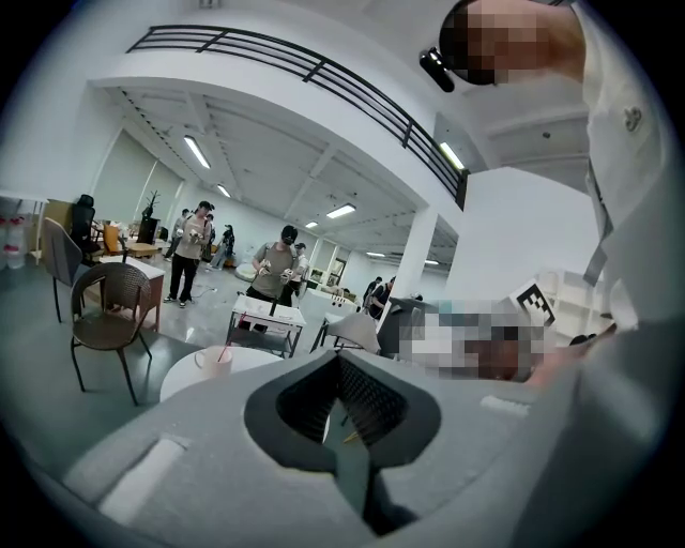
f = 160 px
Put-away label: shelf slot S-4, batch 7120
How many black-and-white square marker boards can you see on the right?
There is one.
Given 9 m, is pixel (274, 192) nearer the camera than that?
Yes.
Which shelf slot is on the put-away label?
Slot S-4
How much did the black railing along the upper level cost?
I can't tell its cost from a photo.
What's the camera depth reading for the cup at (214, 361)? Tell me briefly.
0.35 m from the camera.
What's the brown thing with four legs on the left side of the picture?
A chair with armrests
Between pixel (391, 324) and the cup at (214, 361), how far is it? Tell me briefly.
My estimate is 1.41 m.
Pixel (319, 300) is how far from the camera? Tell me briefly.
Estimated at 4.39 m.
